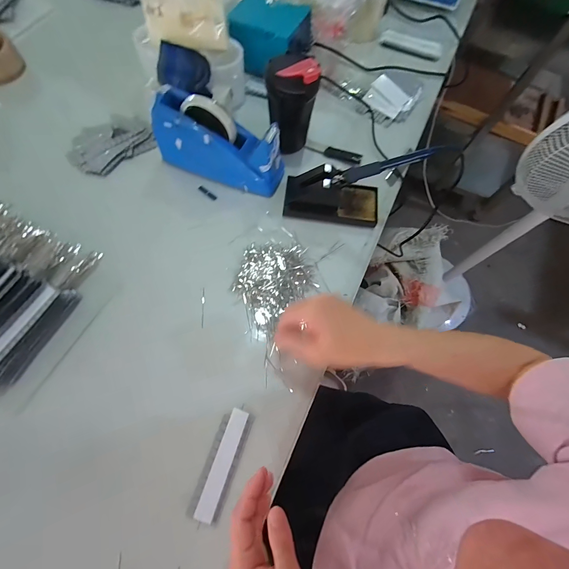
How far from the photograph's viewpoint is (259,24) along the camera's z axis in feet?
1.840

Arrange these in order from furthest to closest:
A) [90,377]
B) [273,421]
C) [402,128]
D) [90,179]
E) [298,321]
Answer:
1. [402,128]
2. [90,179]
3. [90,377]
4. [273,421]
5. [298,321]

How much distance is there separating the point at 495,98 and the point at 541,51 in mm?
163

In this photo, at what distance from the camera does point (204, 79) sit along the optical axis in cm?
51.6

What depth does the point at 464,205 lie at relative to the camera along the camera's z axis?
1.486m

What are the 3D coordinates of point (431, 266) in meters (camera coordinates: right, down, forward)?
(0.438, -0.053, 0.890)

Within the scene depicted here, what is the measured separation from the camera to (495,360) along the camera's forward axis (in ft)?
1.155

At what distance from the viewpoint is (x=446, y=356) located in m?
0.348

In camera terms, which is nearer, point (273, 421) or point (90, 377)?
point (273, 421)

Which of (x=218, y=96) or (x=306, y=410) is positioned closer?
(x=306, y=410)

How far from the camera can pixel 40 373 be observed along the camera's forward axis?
0.408 m

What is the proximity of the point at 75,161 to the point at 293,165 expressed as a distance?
38.6cm

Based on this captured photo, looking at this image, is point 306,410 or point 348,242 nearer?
point 306,410

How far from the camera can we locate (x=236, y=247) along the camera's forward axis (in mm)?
484

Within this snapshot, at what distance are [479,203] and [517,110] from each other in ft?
1.323

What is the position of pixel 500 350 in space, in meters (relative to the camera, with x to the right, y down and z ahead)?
(0.257, 0.078, 0.355)

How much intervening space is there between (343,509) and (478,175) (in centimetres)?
141.5

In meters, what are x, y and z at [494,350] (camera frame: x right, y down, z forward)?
(0.250, 0.078, 0.355)

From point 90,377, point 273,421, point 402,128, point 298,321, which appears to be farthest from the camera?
point 402,128

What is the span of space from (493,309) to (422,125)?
1.021m

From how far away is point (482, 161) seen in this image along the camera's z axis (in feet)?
4.103

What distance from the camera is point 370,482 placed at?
42.0cm

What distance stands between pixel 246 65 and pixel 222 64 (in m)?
0.110
